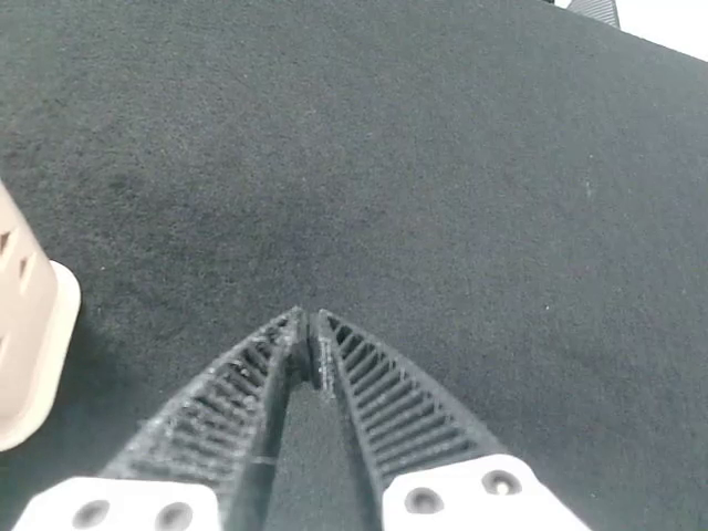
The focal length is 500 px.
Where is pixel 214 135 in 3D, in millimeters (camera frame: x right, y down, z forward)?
(-65, -60, 246)

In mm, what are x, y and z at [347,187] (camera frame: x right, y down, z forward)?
(0, -35, 251)

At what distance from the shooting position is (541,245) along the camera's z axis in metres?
0.263

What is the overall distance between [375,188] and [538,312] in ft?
0.328

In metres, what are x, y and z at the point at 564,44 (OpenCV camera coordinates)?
(0.148, -0.145, 0.344)

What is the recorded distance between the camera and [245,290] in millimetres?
214

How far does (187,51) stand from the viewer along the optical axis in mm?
266

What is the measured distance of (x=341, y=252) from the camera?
0.765 feet

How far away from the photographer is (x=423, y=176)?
0.870ft

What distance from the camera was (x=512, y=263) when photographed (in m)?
0.254

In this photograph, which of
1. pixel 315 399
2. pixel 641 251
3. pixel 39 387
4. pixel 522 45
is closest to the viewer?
pixel 39 387

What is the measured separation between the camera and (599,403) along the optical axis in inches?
9.07

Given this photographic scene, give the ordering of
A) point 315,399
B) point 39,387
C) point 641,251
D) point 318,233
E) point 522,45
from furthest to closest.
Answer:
point 522,45 → point 641,251 → point 318,233 → point 315,399 → point 39,387

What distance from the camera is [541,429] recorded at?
0.218 metres

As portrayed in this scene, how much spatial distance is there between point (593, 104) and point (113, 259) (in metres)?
0.296

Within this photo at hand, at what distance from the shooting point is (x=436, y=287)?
0.778 ft

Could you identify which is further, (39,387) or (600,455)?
(600,455)

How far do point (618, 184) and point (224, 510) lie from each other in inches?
11.62

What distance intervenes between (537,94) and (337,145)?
142mm

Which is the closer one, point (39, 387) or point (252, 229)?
point (39, 387)

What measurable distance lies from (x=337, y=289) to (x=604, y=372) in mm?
132

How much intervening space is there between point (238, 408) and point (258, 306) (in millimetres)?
114

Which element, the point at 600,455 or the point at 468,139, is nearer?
the point at 600,455
